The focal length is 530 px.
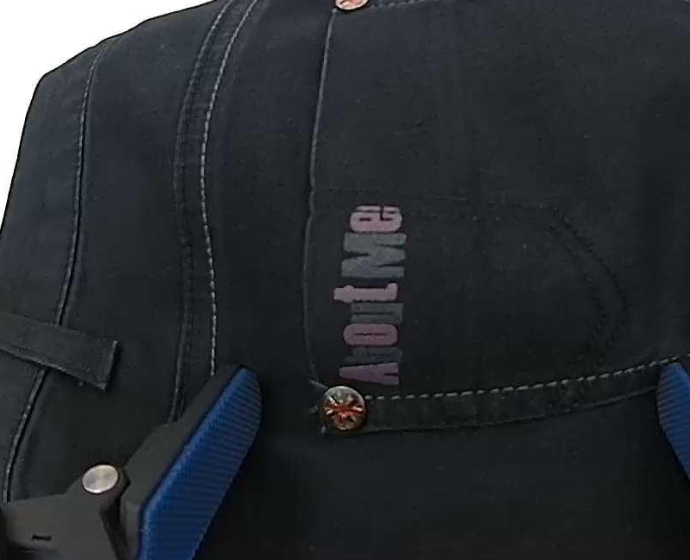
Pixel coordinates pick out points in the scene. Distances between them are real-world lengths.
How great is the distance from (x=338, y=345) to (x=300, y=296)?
0.048 ft

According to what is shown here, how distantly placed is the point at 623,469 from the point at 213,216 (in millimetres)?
118

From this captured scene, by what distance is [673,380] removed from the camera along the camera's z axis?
0.096 meters

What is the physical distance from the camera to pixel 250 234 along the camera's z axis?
13.5cm

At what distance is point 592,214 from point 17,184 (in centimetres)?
19.4

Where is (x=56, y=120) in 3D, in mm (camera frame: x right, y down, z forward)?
(-111, -55, 175)

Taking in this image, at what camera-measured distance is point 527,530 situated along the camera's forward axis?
10.0 centimetres

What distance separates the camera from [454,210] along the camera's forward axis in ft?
0.372

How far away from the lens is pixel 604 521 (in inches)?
3.73

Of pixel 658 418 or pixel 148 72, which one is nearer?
pixel 658 418

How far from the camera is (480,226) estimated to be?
114 millimetres

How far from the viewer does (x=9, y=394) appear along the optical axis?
0.146 metres

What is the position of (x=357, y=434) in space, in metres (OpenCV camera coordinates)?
(0.002, 0.036, 0.122)

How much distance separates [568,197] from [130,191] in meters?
0.123

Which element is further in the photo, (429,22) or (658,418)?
(429,22)

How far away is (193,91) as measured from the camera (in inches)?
5.99

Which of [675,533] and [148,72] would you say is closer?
[675,533]
